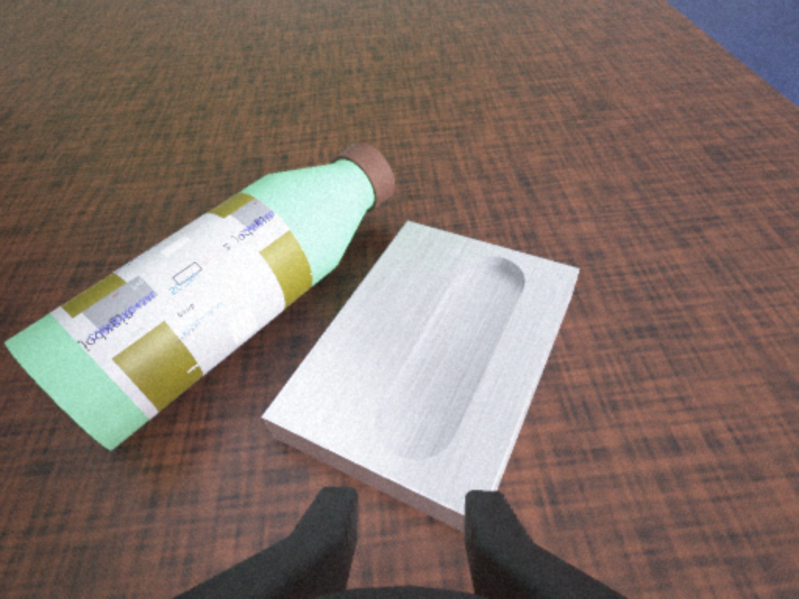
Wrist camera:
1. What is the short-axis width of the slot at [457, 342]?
0.027 meters
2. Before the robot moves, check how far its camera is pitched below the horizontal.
49°
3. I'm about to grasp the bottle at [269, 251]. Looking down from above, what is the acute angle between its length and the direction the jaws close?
52°
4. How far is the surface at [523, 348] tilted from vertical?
90°
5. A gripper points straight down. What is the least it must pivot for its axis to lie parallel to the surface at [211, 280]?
48°
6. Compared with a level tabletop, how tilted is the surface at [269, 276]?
69°
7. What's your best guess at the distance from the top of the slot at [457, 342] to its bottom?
0.005 meters
